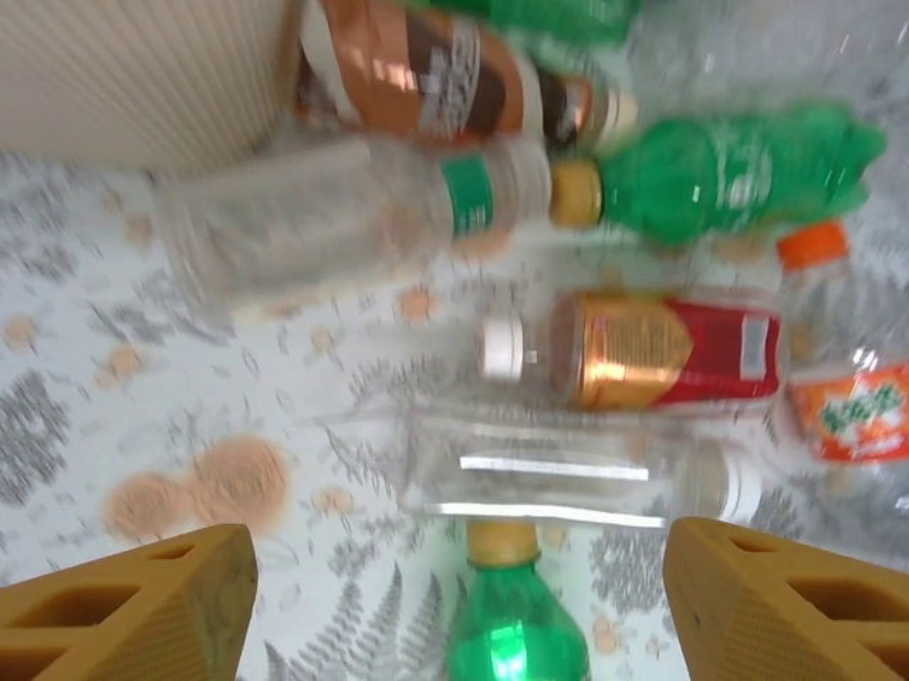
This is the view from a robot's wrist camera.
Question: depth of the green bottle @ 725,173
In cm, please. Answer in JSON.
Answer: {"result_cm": 24.4}

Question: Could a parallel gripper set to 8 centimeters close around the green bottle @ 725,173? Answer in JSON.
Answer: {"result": true}

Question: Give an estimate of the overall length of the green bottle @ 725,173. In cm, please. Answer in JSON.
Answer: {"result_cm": 15.5}

